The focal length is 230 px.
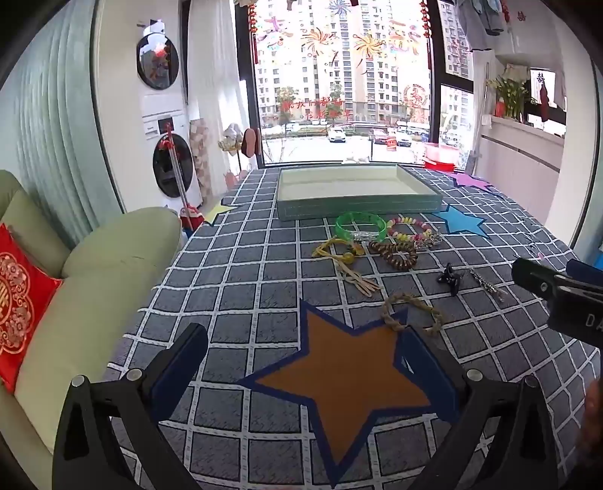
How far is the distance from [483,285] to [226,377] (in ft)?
0.930

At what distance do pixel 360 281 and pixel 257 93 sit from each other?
221.5cm

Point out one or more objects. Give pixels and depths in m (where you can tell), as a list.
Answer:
- pale green sofa (94, 272)
- metal hair clip (489, 286): 0.204 m
- brown coiled hair tie (396, 255)
- yellow cord bracelet (345, 260)
- colourful bead bracelet (411, 229)
- green bangle (360, 225)

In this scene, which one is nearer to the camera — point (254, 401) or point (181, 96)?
point (254, 401)

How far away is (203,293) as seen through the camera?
9.38 inches

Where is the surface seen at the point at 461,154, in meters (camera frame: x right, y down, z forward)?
(1.635, -0.953, 1.849)

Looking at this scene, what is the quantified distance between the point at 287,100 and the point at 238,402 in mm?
2272

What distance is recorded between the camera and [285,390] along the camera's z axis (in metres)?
0.145

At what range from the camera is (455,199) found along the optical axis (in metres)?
0.423

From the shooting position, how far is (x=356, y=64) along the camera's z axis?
5.284 ft

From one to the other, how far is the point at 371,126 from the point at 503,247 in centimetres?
205.7

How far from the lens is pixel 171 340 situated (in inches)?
7.27

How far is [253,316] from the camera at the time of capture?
0.208 metres

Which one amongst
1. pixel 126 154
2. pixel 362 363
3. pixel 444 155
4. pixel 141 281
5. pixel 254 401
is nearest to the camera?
pixel 254 401

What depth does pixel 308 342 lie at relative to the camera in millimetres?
181

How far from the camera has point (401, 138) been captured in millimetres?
1958

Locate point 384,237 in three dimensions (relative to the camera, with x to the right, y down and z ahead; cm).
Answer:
(11.2, -1.1, 30.2)

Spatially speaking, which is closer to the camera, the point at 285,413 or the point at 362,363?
the point at 285,413
